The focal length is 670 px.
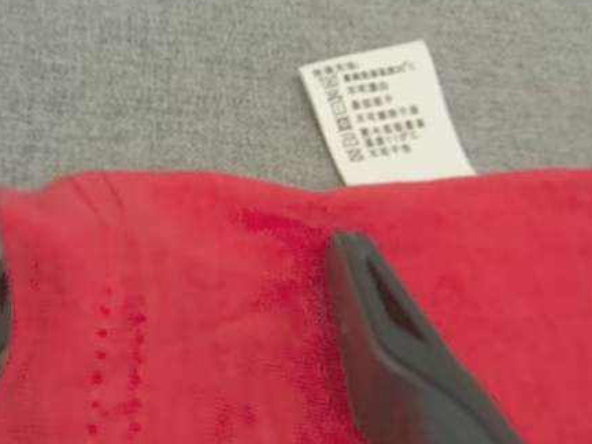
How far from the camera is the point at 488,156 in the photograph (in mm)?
137

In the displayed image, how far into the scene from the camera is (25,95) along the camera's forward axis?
0.11 metres

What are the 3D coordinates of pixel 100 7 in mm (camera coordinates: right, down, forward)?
(-39, -45, 132)

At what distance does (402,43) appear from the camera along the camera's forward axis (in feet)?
0.49

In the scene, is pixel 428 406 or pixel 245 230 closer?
pixel 428 406

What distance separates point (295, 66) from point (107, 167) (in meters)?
0.05

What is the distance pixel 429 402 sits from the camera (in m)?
0.08

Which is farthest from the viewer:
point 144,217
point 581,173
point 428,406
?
point 581,173

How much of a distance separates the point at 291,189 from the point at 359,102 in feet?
0.09

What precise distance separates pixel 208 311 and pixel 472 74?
0.270 ft

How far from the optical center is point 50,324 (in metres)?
0.09

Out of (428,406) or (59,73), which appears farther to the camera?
(59,73)

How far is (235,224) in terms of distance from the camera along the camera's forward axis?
114mm

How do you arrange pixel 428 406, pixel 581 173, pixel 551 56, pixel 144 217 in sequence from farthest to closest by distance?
1. pixel 551 56
2. pixel 581 173
3. pixel 144 217
4. pixel 428 406

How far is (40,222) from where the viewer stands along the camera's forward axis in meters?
0.10

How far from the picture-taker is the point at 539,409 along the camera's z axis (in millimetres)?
107

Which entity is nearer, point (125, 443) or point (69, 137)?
point (125, 443)

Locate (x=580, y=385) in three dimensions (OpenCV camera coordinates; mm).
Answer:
(43, 25, 112)

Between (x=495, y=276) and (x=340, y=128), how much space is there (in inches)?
1.49

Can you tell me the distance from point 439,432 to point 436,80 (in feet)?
0.28

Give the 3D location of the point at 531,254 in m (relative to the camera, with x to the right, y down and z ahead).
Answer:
(0.041, 0.005, 0.126)

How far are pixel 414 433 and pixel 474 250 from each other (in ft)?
0.16

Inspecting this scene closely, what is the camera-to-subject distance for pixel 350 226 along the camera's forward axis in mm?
118
